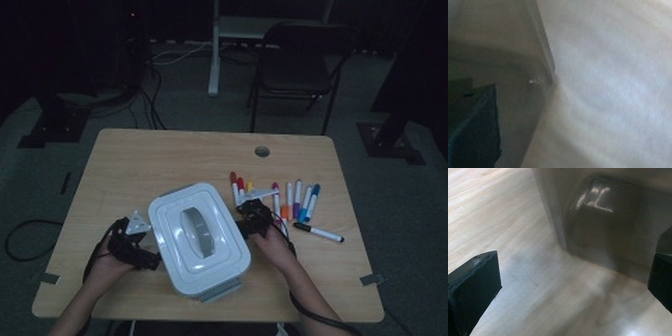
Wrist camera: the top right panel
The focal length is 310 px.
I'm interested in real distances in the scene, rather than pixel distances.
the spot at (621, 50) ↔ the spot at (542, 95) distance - 5.0 cm
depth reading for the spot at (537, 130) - 15.8 cm
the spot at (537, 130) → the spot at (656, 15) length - 9.6 cm
